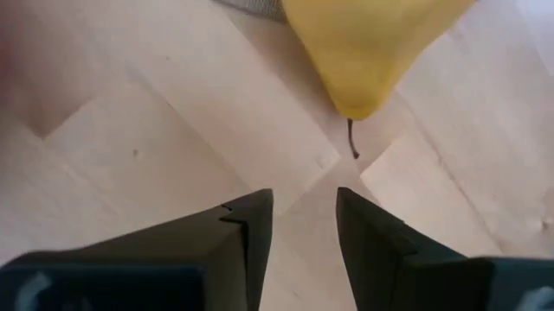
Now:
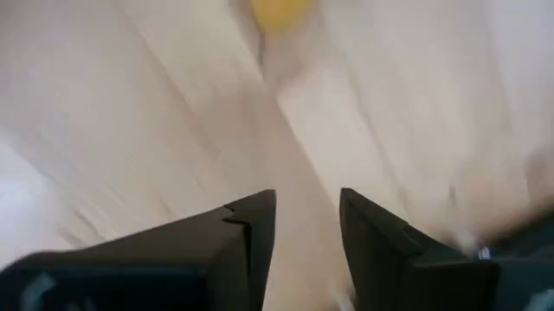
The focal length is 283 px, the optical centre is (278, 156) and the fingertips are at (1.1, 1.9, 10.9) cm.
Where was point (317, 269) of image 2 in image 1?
out of view
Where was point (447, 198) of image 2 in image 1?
[538, 231]
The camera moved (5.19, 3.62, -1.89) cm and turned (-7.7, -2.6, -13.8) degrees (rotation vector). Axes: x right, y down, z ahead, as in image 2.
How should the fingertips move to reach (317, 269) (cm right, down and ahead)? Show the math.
Match in image 1: out of view, so can't triangulate
Estimated depth ≈ 20.2 cm
Right of the camera = (x - centre x) * depth / focal length = (317 - 278) * 20.2 / 283 = 2.8 cm
Down from the camera = (y - centre y) * depth / focal length = (269 - 156) * 20.2 / 283 = 8.1 cm
From the fingertips = (right, down, depth) - fingertips = (2.8, 8.1, 20.2) - (1.1, 1.9, 10.9) = (1.7, 6.2, 9.3) cm
Is that point where the fingertips would close? no
